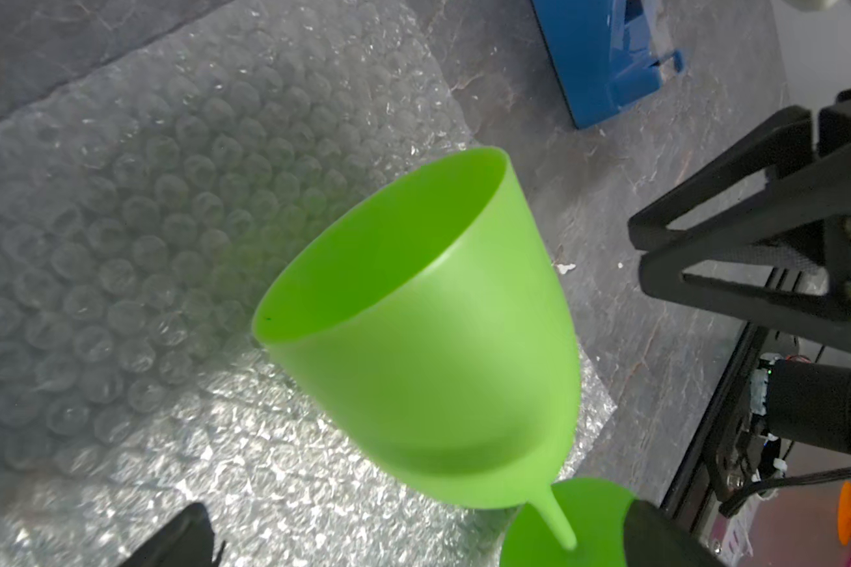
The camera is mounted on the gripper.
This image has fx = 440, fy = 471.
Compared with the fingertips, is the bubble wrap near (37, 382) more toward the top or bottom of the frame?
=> Top.
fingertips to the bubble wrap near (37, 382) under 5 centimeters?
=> No.
